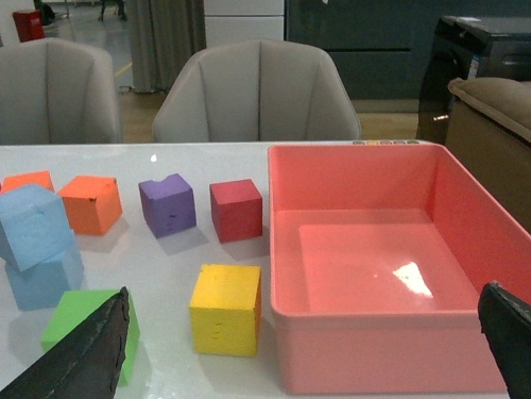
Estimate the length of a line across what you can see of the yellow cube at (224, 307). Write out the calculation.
Actual size: about 8.5 cm
Edges: (222, 354), (227, 265)
Size in pixels = sqrt((227 - 222)^2 + (354 - 265)^2) = 89 px
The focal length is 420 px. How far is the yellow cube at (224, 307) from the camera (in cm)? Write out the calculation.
Depth = focal length * actual size / size in pixels = 420 * 8.5 / 89 = 40.1 cm
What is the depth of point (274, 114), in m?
1.04
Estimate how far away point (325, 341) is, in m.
0.33
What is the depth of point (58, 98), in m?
1.06
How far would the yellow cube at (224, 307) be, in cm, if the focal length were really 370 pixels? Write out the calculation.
Depth = focal length * actual size / size in pixels = 370 * 8.5 / 89 = 35.3 cm
